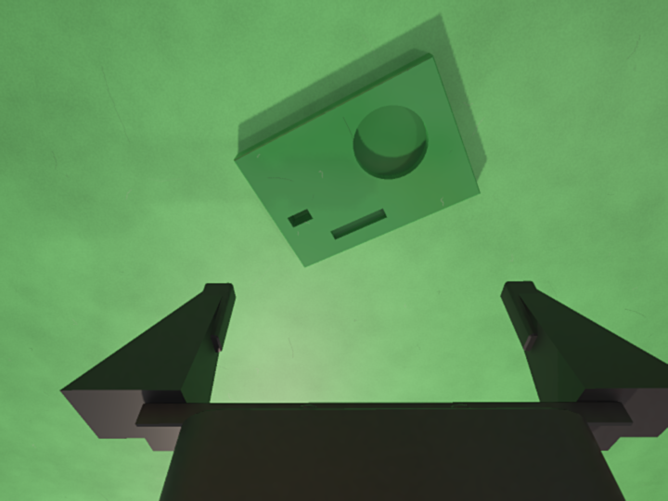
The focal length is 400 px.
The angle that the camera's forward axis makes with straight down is 32 deg.
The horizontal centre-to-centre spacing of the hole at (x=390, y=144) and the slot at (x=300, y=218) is 5 cm.
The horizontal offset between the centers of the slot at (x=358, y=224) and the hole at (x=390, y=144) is 4 cm.
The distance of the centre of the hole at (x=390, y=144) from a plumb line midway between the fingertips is 3 cm.
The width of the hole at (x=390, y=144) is 3 cm.
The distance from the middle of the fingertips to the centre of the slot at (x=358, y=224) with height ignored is 1 cm.
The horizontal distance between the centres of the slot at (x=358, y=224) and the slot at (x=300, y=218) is 3 cm.
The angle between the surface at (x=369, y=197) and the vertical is 90 deg.
